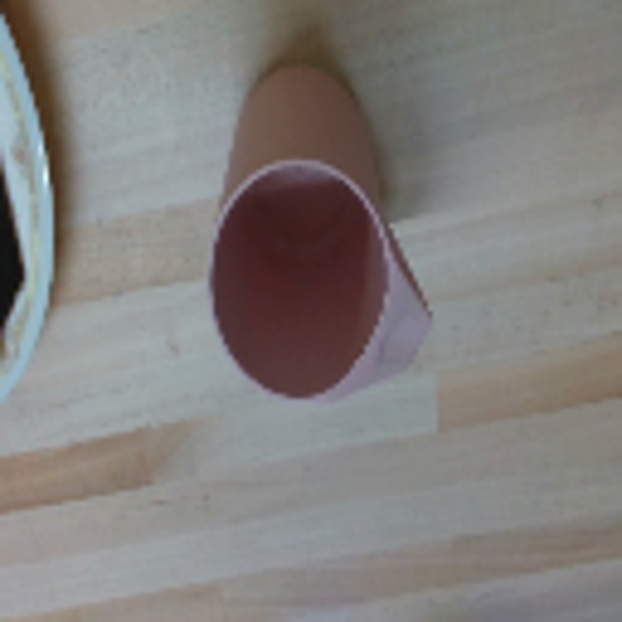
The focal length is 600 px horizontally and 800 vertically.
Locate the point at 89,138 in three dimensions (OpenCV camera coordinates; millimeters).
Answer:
(-122, -70, 332)

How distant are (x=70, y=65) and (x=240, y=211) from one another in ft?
0.345

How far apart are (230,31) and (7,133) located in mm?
124

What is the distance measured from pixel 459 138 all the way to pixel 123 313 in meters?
0.214

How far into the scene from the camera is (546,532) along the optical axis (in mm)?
437

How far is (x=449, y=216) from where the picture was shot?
35.1cm

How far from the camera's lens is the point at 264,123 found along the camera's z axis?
275 mm

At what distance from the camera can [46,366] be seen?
0.386 meters

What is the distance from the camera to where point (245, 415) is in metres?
0.400

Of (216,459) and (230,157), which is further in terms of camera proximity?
(216,459)

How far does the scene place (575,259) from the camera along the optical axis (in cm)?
36.2

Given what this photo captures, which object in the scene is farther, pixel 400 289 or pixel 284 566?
pixel 284 566

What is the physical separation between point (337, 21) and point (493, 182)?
111 millimetres

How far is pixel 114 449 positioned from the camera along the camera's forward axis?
0.410 meters

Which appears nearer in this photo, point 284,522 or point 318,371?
point 318,371

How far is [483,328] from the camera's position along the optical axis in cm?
37.8

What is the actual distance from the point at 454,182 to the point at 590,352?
0.128 meters

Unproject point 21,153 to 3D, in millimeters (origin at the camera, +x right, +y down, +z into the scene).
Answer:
(-154, -62, 322)

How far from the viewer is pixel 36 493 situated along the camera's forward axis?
1.385 feet

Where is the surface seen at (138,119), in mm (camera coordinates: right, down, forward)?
(-94, -78, 328)

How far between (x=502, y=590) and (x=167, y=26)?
37.5 centimetres
